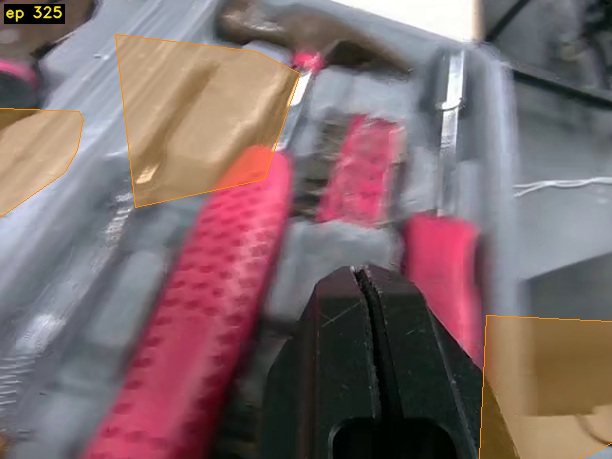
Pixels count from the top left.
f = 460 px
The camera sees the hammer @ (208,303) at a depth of 3.8 in.
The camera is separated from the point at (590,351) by 11.0 in.
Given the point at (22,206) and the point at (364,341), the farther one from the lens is the point at (22,206).
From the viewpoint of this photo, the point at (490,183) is 5.8 in away.
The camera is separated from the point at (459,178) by 5.8 in.
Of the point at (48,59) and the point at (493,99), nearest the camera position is the point at (48,59).
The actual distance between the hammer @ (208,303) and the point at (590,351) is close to 10.9 in.
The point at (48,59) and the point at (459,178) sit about 5.0 in from each other.
